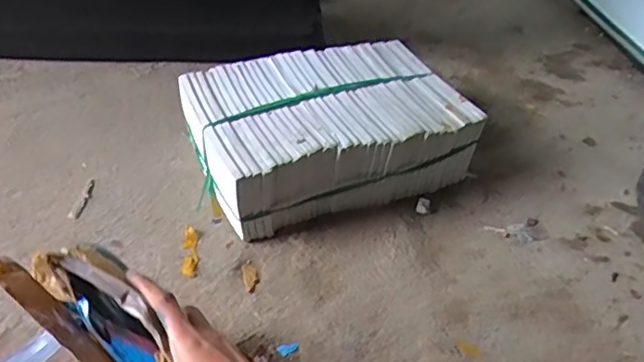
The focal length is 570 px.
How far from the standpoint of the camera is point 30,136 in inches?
38.93

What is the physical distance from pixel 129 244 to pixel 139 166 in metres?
0.183

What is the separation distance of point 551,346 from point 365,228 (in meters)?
0.305

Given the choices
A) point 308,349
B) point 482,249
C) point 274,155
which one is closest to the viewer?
point 308,349

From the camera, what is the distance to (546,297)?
0.815 m

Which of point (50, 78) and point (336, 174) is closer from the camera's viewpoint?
point (336, 174)

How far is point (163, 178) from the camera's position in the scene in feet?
3.084

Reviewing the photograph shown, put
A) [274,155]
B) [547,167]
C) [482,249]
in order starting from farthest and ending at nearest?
[547,167] > [482,249] > [274,155]

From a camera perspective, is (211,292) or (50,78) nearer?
(211,292)

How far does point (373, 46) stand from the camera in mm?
1036

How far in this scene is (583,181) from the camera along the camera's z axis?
101.1cm

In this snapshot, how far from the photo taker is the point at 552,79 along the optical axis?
4.162ft

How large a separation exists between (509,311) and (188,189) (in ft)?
1.736

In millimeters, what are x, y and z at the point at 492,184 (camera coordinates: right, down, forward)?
(290, 6, 961)

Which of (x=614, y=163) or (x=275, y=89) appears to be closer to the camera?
(x=275, y=89)

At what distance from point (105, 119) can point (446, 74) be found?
0.698m

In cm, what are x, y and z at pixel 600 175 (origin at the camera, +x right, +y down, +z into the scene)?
(50.7, -0.9, 102.8)

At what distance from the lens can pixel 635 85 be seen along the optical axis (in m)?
1.302

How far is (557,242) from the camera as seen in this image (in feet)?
2.918

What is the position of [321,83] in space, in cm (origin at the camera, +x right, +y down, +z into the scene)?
(-0.1, -16.2, 93.6)

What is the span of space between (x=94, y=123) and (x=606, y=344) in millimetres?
902

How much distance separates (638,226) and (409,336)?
1.507 ft

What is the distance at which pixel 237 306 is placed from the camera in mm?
759
